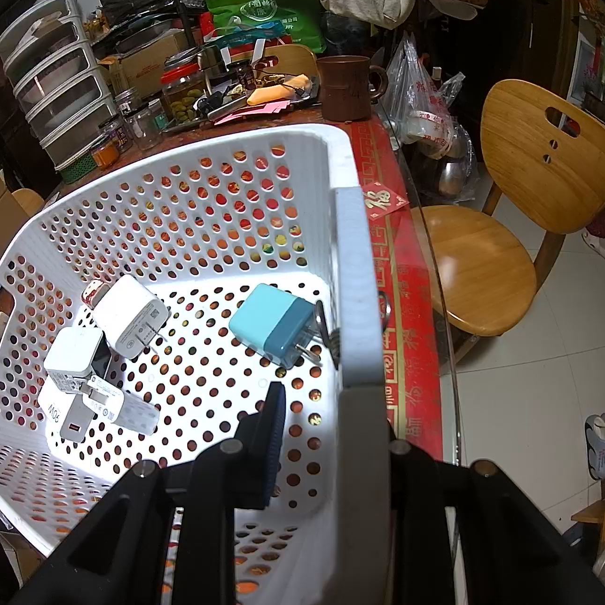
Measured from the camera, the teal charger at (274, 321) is 185 mm away.
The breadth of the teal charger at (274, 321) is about 53 mm.
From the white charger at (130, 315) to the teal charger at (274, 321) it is 119 mm.
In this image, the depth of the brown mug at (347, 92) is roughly 368 mm.
